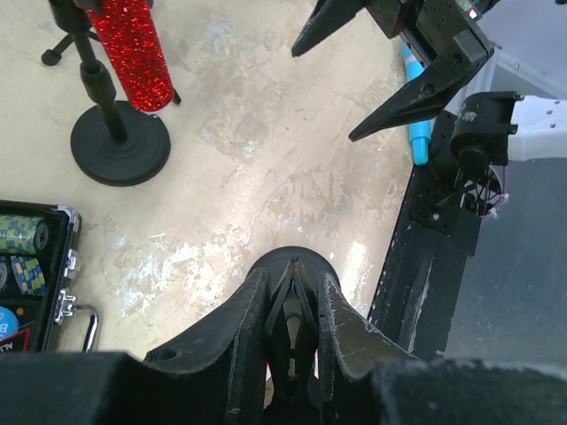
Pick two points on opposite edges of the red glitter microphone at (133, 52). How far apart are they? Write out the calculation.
Real span ≈ 3.8 cm
Endpoints: (111, 63), (159, 41)
Apparent span = √((159 - 111)² + (63 - 41)²) = 53 px
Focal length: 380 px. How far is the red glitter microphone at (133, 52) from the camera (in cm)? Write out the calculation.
Distance from the camera = focal length · real span / apparent span = 380 · 3.8 / 53 = 27.2 cm
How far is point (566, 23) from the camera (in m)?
0.615
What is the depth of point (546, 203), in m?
0.615
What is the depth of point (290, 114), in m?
0.541
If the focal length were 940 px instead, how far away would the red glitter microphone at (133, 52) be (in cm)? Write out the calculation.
Distance from the camera = focal length · real span / apparent span = 940 · 3.8 / 53 = 67.4 cm
